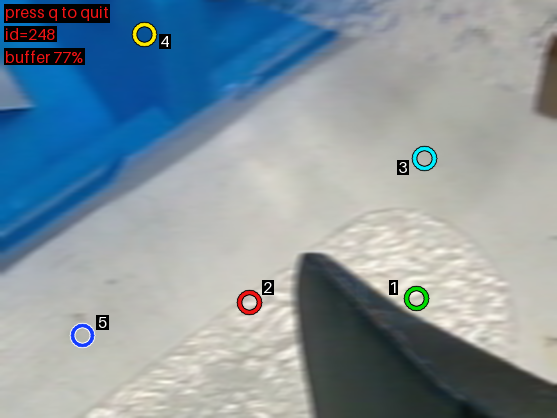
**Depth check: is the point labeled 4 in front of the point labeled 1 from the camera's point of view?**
yes

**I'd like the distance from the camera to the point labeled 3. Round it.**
18 in

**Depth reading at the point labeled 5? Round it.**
14 in

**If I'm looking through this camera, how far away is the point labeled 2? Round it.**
15 in

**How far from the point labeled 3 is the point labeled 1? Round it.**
3 in

